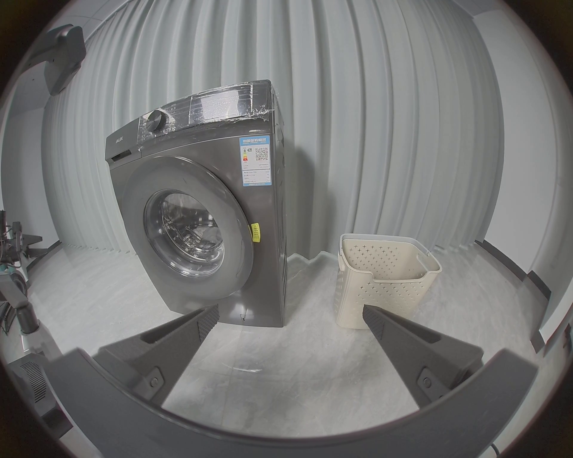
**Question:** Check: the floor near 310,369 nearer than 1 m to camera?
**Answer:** Yes.

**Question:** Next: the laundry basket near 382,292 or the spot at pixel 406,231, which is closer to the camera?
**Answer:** The laundry basket near 382,292.

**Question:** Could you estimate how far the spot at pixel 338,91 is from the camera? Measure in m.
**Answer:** 0.637 m.

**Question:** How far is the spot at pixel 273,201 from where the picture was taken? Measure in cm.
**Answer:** 36.2 cm.

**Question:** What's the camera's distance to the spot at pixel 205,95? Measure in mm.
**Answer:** 255 mm.

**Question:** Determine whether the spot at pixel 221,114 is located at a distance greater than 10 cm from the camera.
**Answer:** Yes.

